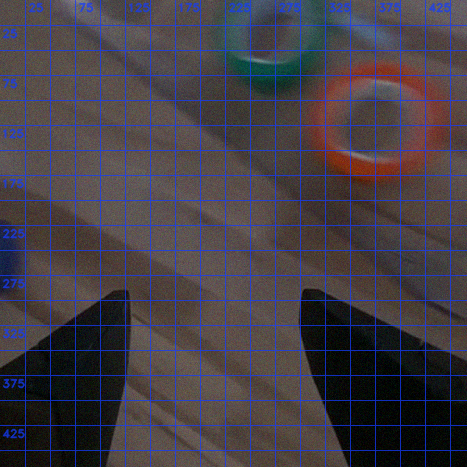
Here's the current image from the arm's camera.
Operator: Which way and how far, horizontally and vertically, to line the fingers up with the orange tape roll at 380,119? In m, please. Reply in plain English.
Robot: 0.104 meters right and 0.032 meters up in the end effector's frame.
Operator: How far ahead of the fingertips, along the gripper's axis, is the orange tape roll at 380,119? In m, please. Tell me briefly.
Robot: Looks like 0.154 meters.
